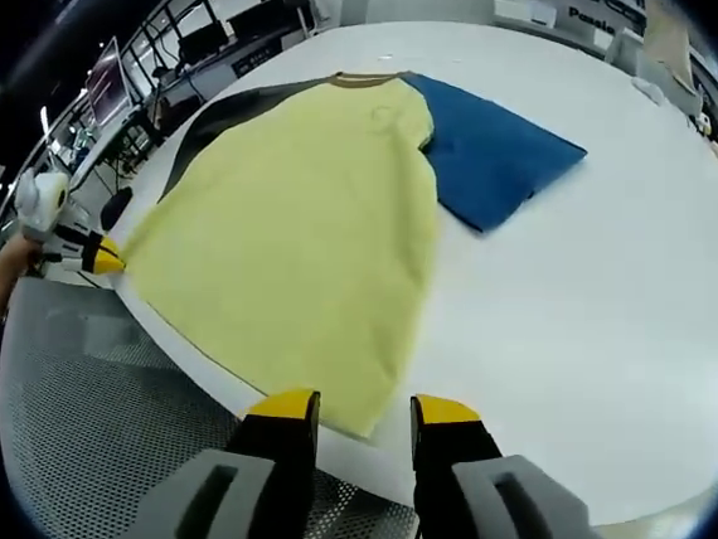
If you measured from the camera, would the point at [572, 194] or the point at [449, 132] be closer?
The point at [572, 194].

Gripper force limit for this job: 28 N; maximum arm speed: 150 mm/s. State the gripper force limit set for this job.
The gripper force limit is 28 N.

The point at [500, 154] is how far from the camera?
198 mm.

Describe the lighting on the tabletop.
Bright and even

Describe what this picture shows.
A yellow shirt with one blue sleeve and one dark sleeve lies spread on a white table, with yellow-tipped gripper jaws in the foreground and another gripper at the left.

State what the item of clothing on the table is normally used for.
Wearing on the upper body

